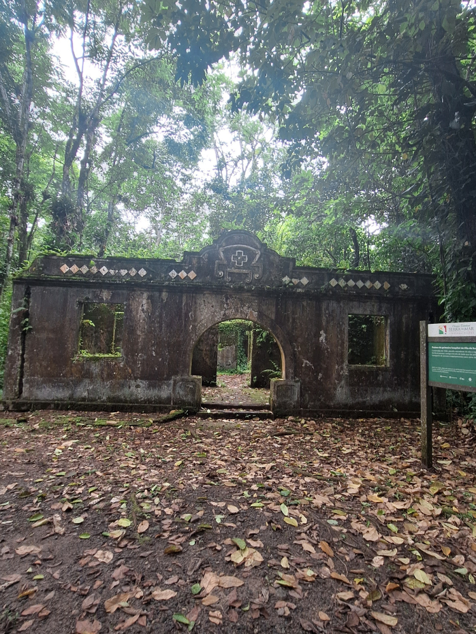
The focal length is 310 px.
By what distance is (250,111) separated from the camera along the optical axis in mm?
5570

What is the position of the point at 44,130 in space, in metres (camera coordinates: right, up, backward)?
(-9.16, 8.85, -14.77)

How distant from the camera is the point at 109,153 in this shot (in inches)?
602

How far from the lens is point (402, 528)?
306 centimetres

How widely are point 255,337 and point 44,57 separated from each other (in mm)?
14068

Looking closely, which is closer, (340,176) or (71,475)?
(71,475)

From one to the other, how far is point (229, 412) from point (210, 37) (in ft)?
22.4

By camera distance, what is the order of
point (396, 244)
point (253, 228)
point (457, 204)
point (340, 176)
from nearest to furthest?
point (457, 204)
point (340, 176)
point (396, 244)
point (253, 228)

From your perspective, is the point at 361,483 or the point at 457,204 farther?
the point at 457,204

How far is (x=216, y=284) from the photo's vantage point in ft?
24.2

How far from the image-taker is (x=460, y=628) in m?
1.97

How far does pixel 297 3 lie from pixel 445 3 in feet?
6.06

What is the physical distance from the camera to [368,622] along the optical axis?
6.54 feet

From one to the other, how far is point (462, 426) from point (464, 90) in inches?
269

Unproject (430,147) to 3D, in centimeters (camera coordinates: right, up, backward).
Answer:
(386, 340, -626)

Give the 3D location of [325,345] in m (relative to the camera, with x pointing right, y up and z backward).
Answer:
(2.11, -0.68, -7.55)

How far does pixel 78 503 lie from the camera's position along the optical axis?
133 inches

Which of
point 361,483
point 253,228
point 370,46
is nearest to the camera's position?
point 361,483

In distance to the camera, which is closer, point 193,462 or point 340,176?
point 193,462

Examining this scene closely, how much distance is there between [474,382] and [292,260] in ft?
15.8

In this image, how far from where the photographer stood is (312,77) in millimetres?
5148

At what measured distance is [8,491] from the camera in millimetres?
3588

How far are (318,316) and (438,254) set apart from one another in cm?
347
